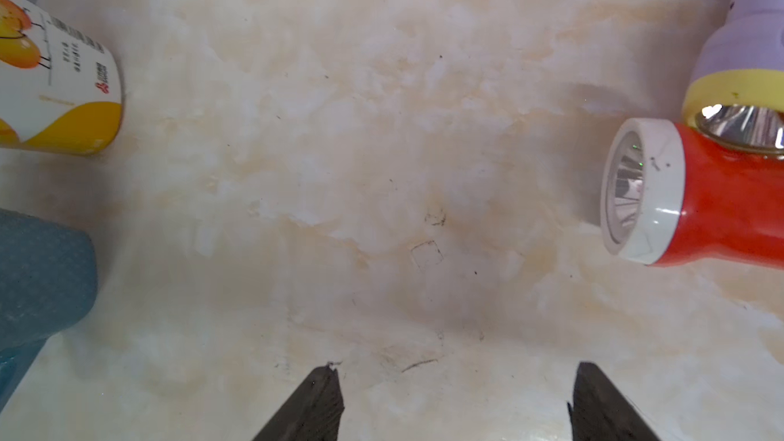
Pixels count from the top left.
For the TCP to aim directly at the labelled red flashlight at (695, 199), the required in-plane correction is 3 inches right and 1 inch up.
